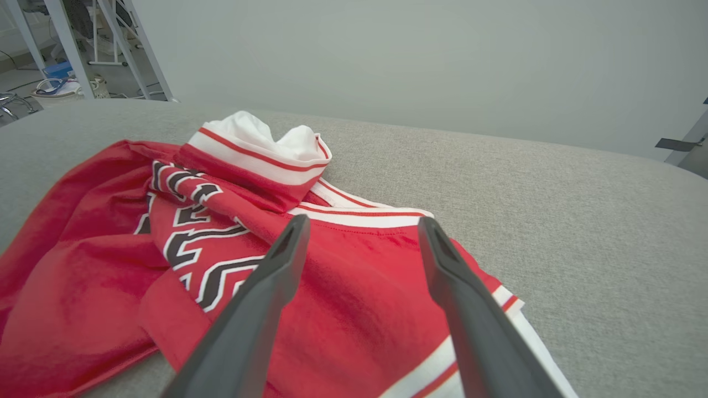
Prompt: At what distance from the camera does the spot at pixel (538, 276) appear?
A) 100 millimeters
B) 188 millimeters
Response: B

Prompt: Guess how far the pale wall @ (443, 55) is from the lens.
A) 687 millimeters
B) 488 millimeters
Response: B

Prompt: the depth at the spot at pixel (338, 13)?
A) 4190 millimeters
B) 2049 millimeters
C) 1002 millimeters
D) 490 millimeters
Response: D

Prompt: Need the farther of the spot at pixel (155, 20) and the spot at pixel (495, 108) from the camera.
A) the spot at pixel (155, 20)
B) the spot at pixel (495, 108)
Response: A

